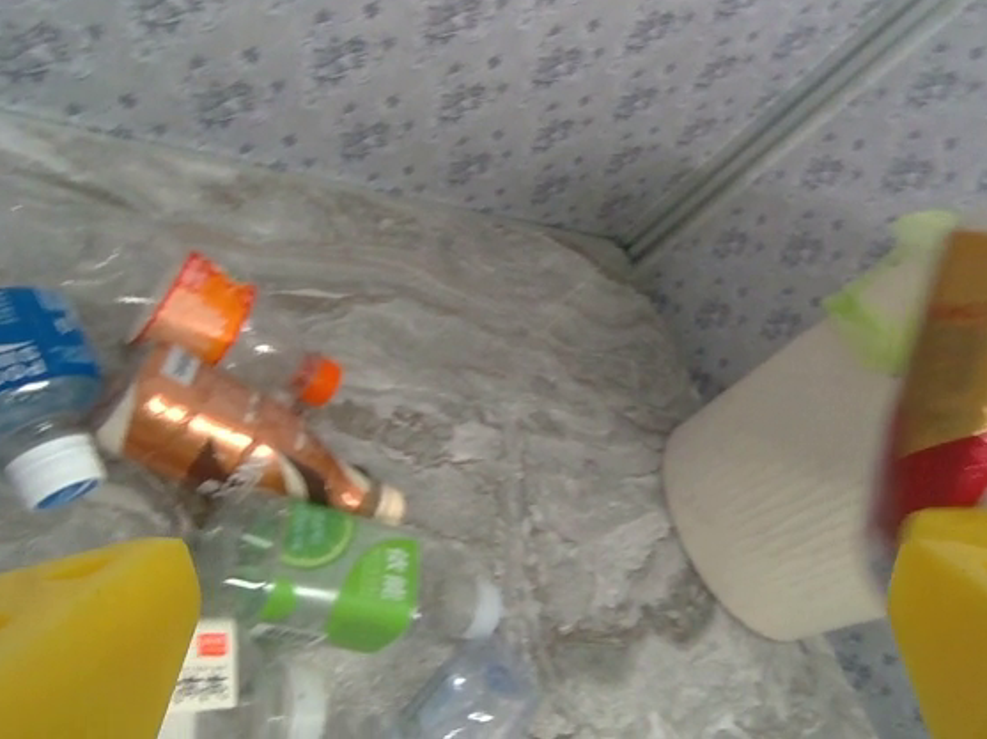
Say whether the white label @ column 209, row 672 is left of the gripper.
yes

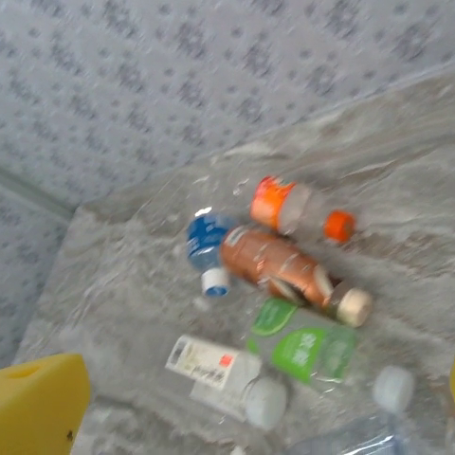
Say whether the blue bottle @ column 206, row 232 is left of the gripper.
yes

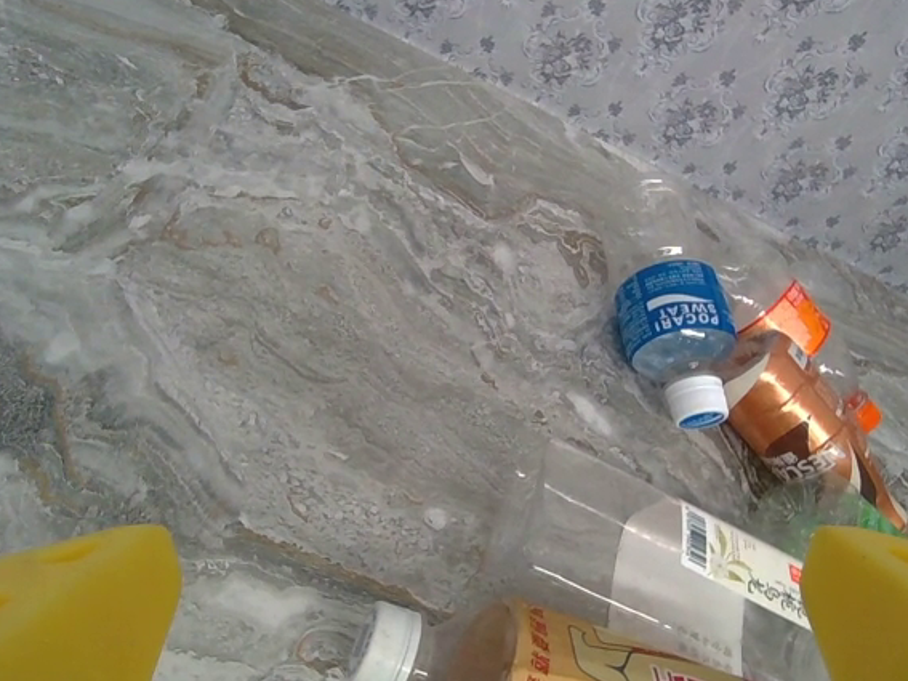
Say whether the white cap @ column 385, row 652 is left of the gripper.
yes

